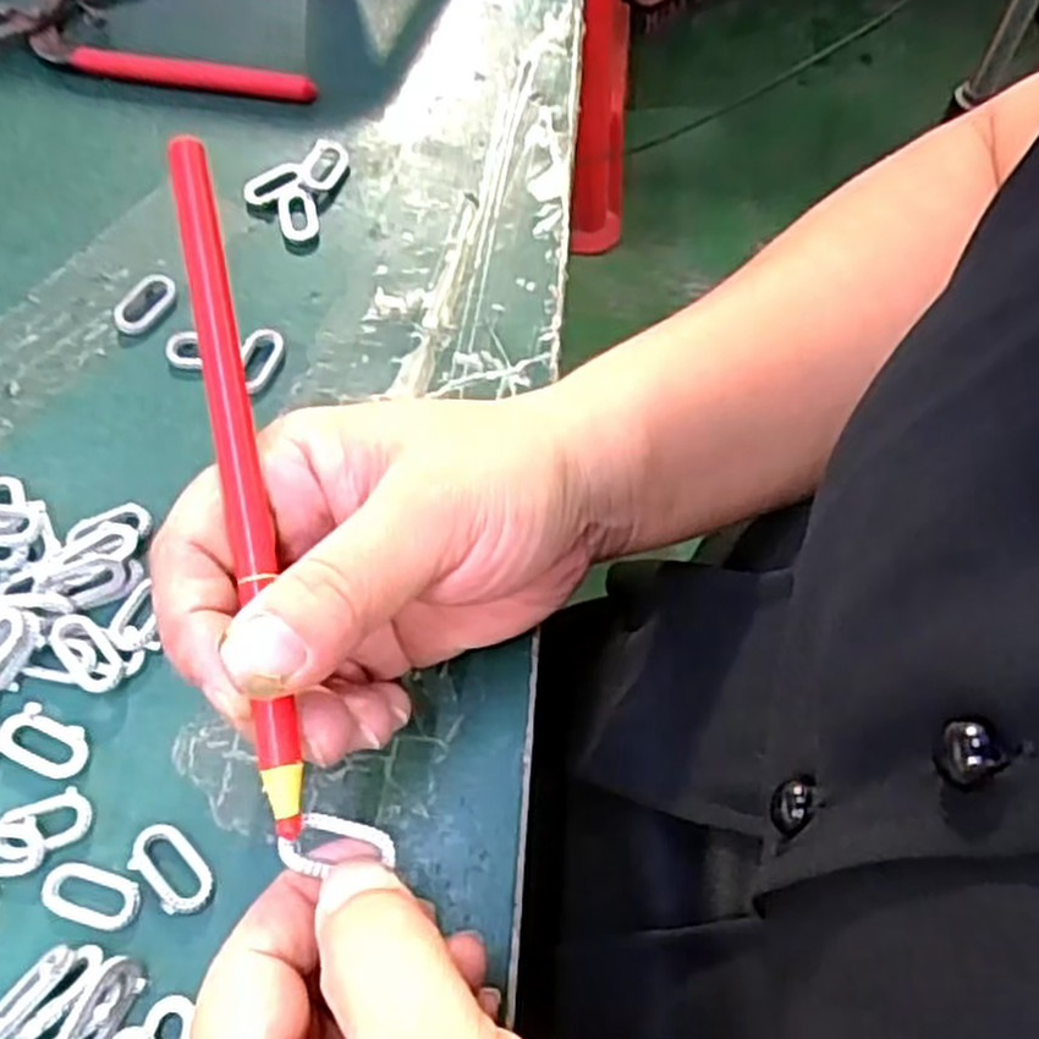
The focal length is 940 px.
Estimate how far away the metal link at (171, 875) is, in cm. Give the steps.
Opposite edges: (140, 832), (204, 908)
Actual size across the view ≈ 2.5 cm
Apparent size = √((204 − 140)² + (908 − 832)²) = 99 px
Distance from the camera = focal length × actual size / apparent size = 940 × 2.5 / 99 = 23.7 cm
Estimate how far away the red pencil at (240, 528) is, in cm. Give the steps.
Opposite edges: (191, 138), (293, 839)
Actual size across the view ≈ 15.7 cm
Apparent size = √((293 − 191)² + (839 − 138)²) = 708 px
Distance from the camera = focal length × actual size / apparent size = 940 × 15.7 / 708 = 20.8 cm
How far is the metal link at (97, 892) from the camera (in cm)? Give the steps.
Opposite edges: (43, 882), (138, 911)
Actual size across the view ≈ 2.5 cm
Apparent size = √((138 − 43)² + (911 − 882)²) = 99 px
Distance from the camera = focal length × actual size / apparent size = 940 × 2.5 / 99 = 23.7 cm
